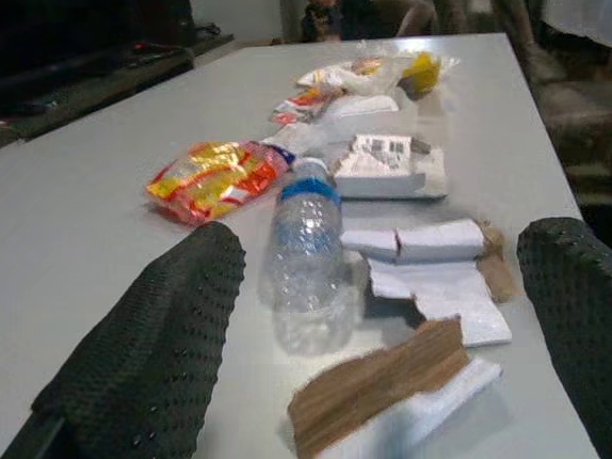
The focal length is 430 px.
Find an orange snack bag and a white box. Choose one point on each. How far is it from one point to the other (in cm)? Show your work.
Orange snack bag: at (214, 177), depth ≈ 38.5 cm
White box: at (386, 162), depth ≈ 37.4 cm
Offset across the image ≈ 15.2 cm
Depth offset = 38.5 − 37.4 = 1.1 cm
Distance = √(offset across the image² + depth offset²) = √(15.2² + 1.1²) = 15.2 cm
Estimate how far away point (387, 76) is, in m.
0.539
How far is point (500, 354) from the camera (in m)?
0.215
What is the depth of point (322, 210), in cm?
28.1
